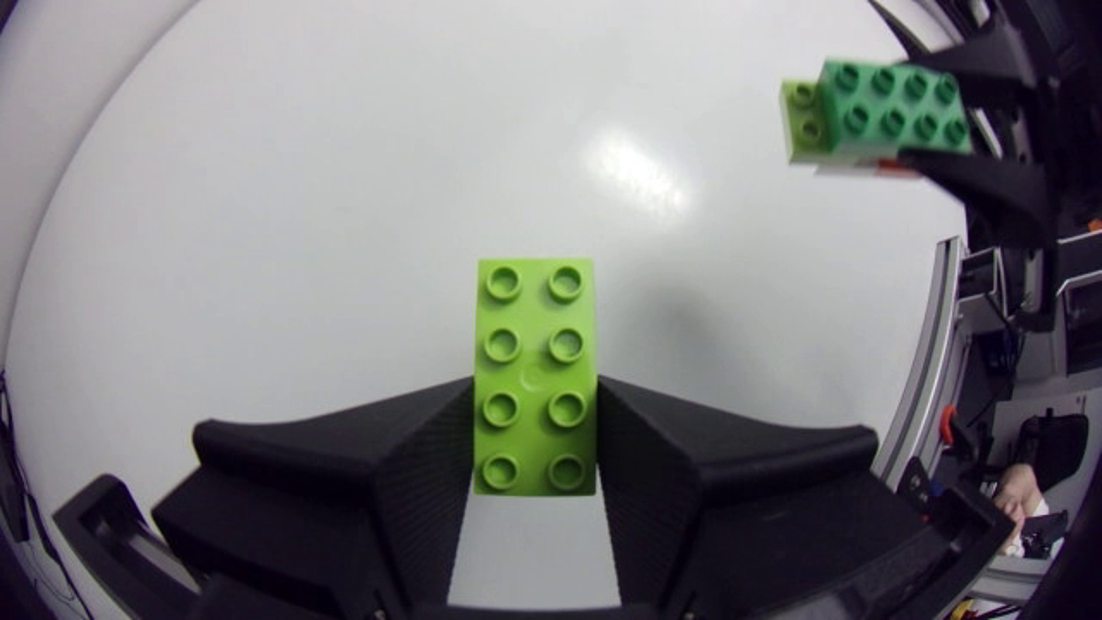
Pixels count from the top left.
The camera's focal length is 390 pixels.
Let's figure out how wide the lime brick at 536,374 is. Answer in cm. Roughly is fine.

3 cm

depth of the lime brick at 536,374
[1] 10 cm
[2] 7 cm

[1] 10 cm

